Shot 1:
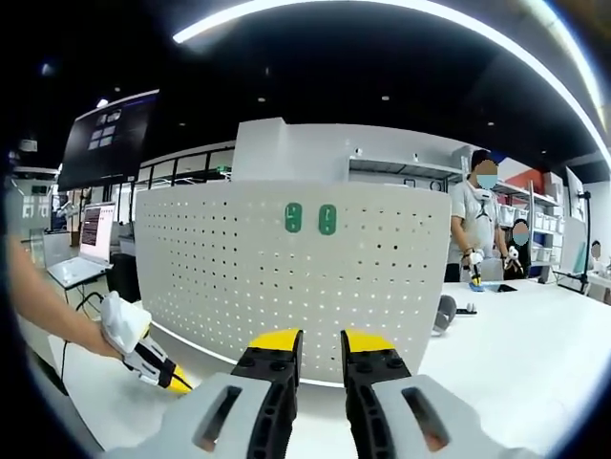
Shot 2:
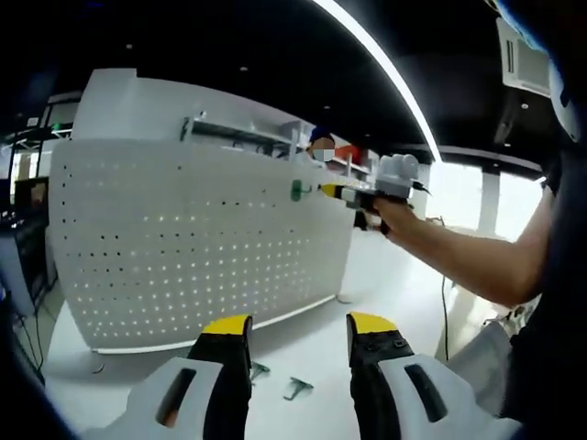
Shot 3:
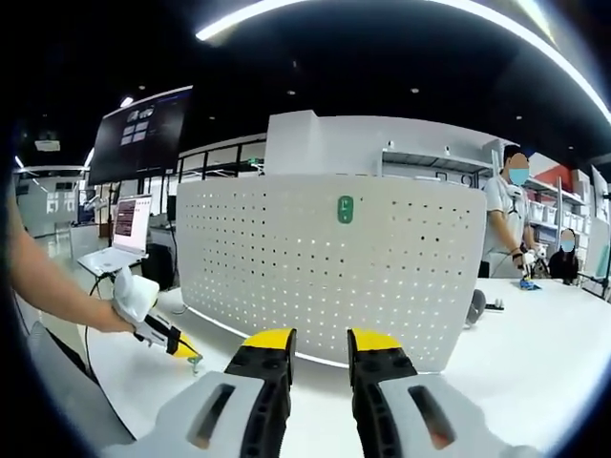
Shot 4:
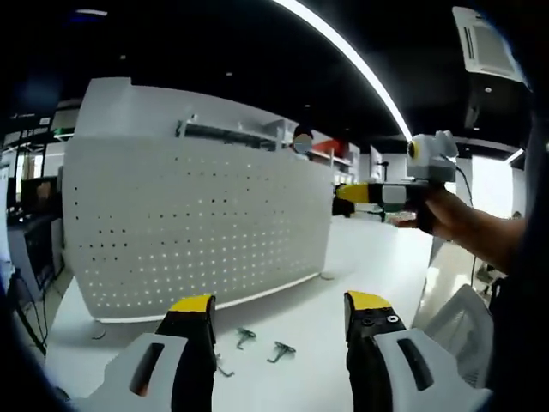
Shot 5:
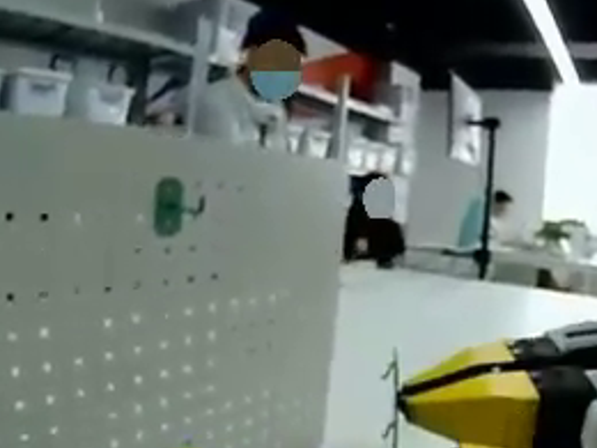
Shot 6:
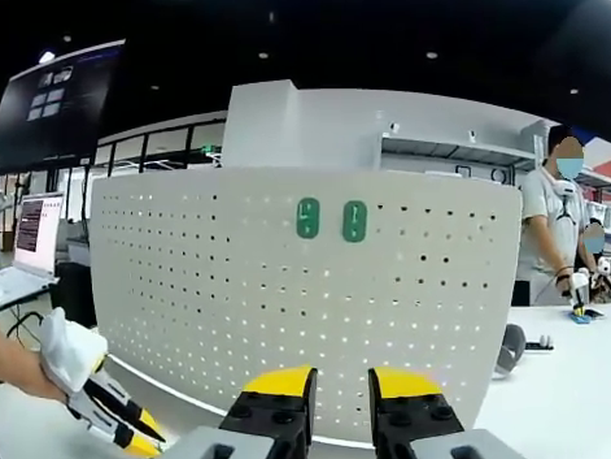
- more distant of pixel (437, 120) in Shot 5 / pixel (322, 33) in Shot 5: Pixel (437, 120) in Shot 5.
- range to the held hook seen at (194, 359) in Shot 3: 28.2 cm.
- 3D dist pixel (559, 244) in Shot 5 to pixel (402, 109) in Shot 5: 230.6 cm.
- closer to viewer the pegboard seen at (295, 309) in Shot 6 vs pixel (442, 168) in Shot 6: The pegboard seen at (295, 309) in Shot 6.
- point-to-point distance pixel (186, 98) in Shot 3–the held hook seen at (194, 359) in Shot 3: 80.0 cm.
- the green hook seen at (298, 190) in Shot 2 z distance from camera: 40.5 cm.
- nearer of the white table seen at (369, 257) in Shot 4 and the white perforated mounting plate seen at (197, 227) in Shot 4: The white perforated mounting plate.
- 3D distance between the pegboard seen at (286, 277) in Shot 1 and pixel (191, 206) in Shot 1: 23.5 cm.
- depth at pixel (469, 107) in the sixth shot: 239.1 cm.
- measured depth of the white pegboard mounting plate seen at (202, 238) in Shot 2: 29.1 cm.
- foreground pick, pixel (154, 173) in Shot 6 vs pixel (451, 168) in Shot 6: Pixel (154, 173) in Shot 6.
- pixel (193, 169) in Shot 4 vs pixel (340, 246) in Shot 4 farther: Pixel (340, 246) in Shot 4.
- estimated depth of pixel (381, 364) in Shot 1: 6.7 cm.
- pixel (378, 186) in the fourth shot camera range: 20.5 cm.
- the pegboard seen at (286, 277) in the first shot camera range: 31.1 cm.
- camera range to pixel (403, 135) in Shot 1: 254.2 cm.
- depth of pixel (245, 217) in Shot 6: 32.8 cm.
